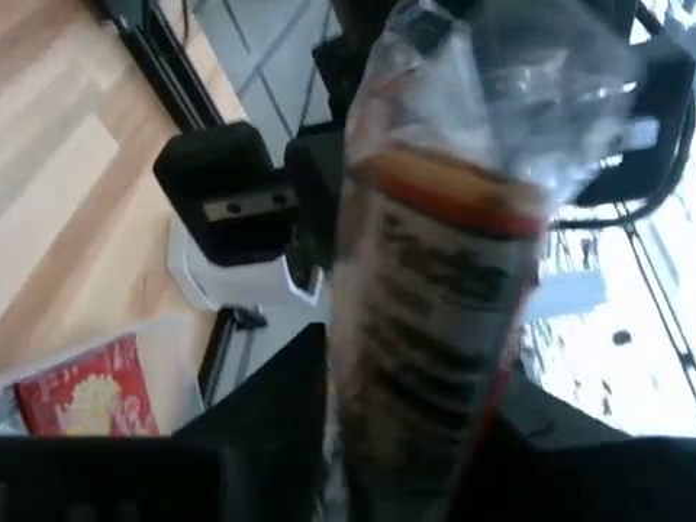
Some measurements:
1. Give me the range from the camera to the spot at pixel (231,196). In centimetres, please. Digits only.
19.6
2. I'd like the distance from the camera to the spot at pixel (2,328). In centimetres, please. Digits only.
32.3
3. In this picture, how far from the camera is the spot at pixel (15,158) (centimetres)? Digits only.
35.4
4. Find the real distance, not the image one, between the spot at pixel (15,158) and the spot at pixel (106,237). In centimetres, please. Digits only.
10.3
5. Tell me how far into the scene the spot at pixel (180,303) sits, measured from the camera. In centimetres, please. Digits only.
52.6
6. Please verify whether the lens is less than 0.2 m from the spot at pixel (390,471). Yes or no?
Yes
